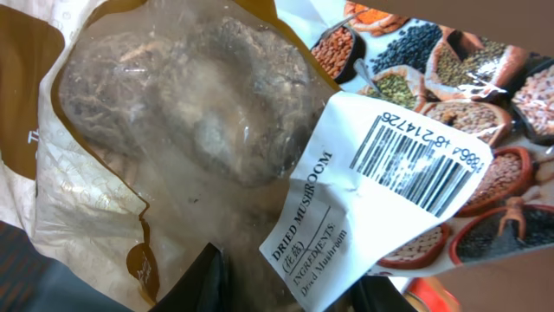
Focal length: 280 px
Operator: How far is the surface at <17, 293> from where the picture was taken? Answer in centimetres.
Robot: 38.9 cm.
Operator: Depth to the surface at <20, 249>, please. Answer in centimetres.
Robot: 39.5 cm.
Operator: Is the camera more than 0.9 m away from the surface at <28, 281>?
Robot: No.
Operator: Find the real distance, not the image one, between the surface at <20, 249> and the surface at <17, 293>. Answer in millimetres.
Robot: 60 mm.
